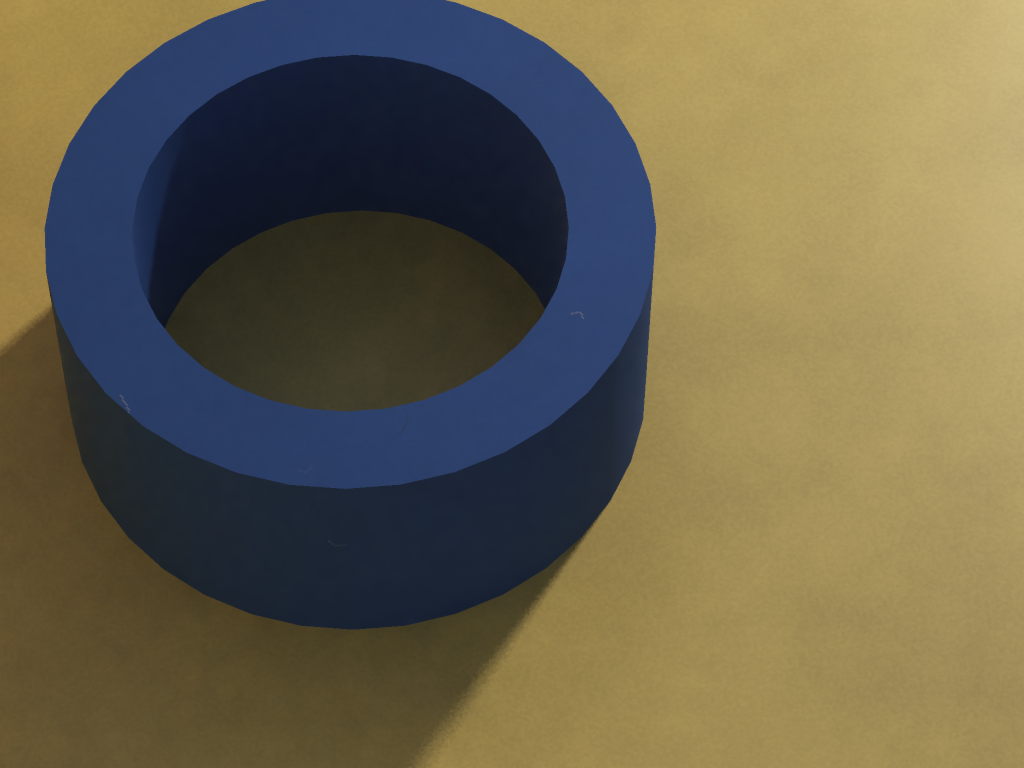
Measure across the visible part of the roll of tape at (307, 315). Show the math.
Physical span ≈ 10.3 cm
Opposite edges: (53, 315), (649, 315)
Span in pixels = 649 - 53 = 596 px
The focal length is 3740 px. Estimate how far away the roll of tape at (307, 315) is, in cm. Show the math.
Distance = focal length * physical span / span in pixels = 3740 * 10.3 / 596 = 64.6 cm
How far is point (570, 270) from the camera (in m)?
0.646
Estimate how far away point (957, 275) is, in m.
0.705
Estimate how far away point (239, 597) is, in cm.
66.1
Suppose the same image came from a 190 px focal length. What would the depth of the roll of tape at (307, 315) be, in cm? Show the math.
Distance = focal length * physical span / span in pixels = 190 * 10.3 / 596 = 3.3 cm
